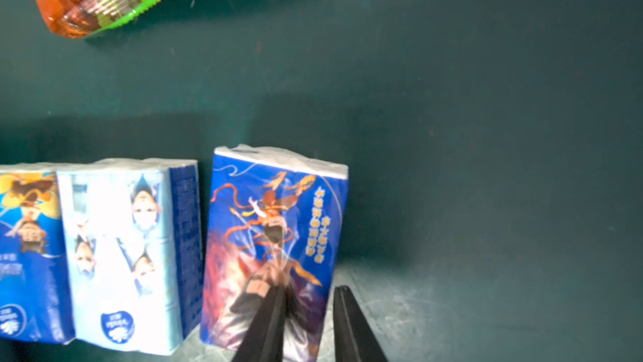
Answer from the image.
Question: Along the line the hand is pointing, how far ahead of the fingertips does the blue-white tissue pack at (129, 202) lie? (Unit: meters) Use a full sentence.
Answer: The forward offset of the blue-white tissue pack at (129, 202) from the gripper's fingertips along the tool axis is 0.018 m.

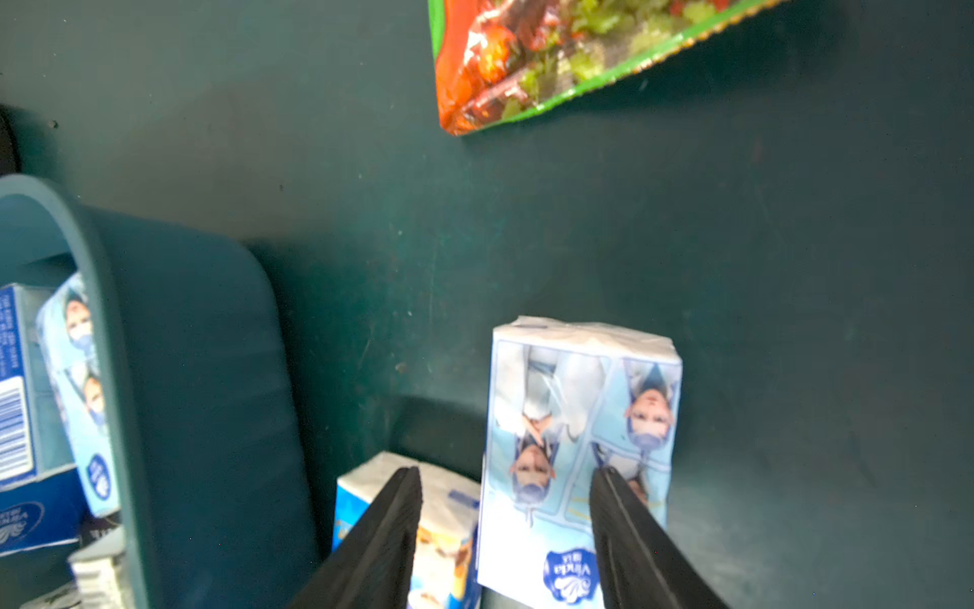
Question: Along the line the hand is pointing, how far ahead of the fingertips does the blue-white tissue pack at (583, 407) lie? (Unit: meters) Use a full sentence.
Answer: The forward offset of the blue-white tissue pack at (583, 407) from the gripper's fingertips along the tool axis is 0.007 m.

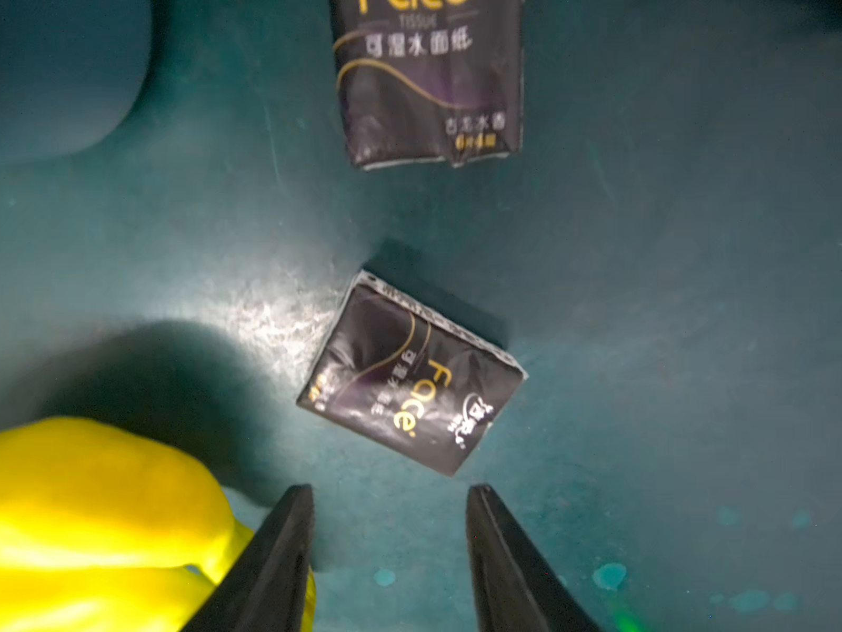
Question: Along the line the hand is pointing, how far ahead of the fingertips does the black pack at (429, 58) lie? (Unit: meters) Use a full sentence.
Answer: The forward offset of the black pack at (429, 58) from the gripper's fingertips along the tool axis is 0.042 m.

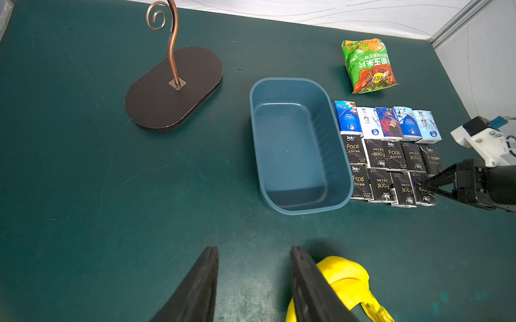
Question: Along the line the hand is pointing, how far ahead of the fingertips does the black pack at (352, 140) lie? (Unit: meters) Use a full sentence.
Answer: The forward offset of the black pack at (352, 140) from the gripper's fingertips along the tool axis is 0.288 m.

